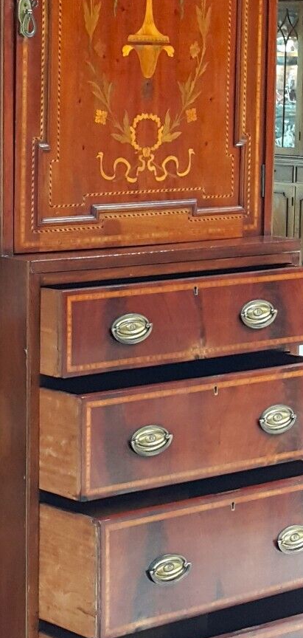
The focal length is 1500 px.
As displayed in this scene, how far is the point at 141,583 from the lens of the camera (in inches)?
96.9

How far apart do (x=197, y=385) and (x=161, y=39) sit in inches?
24.2

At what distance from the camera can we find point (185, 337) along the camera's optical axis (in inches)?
101

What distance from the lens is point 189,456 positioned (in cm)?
255

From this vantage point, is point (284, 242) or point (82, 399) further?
point (284, 242)

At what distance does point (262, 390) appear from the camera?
265 centimetres

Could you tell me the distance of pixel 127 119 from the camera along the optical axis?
2618 millimetres

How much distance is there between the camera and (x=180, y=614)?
254 cm

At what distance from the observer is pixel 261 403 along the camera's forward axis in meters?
2.65

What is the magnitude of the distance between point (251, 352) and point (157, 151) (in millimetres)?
429

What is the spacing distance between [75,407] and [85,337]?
0.39ft

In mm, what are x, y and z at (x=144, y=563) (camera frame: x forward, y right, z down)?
(2461, -11, 398)

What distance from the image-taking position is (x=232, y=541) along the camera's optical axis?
103 inches

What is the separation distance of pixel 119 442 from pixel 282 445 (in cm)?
40

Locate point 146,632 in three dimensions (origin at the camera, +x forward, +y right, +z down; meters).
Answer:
(2.85, -0.01, 0.59)

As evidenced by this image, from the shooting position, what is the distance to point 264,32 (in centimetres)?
281

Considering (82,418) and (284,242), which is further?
(284,242)

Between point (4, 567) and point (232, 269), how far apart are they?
694 mm

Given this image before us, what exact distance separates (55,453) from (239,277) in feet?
1.54

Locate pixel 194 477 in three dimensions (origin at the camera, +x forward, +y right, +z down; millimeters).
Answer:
(2573, 74, 270)
